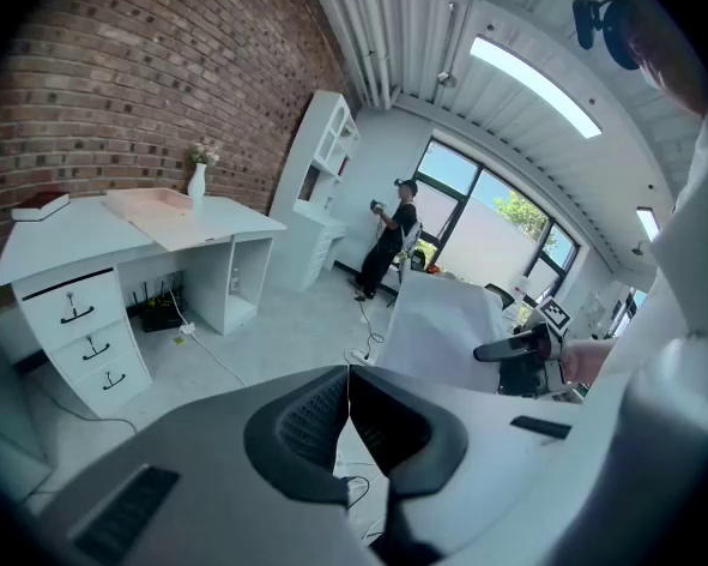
- the spot at (274, 150) distance to camera: 143 cm
- the spot at (483, 235)/the spot at (309, 214) closer to camera: the spot at (309, 214)
- depth of the spot at (507, 259): 284 cm
